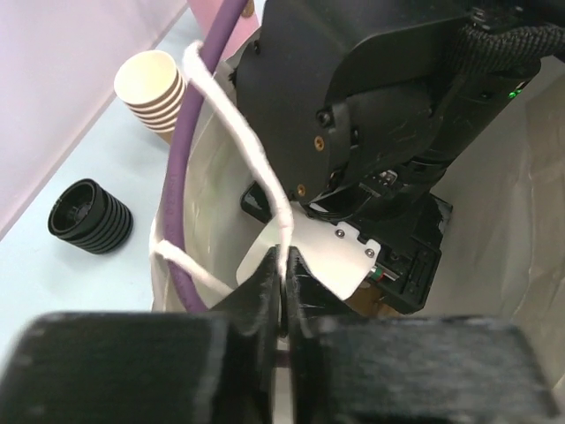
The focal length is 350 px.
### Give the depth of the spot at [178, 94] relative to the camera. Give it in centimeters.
approximately 46.8 cm

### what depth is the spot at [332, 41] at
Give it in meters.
approximately 0.090 m

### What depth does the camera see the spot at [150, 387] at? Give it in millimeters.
approximately 30 mm

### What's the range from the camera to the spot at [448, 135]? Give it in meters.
approximately 0.152 m

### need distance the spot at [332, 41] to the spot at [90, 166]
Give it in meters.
approximately 0.638 m

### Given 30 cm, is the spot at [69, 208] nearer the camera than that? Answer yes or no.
no

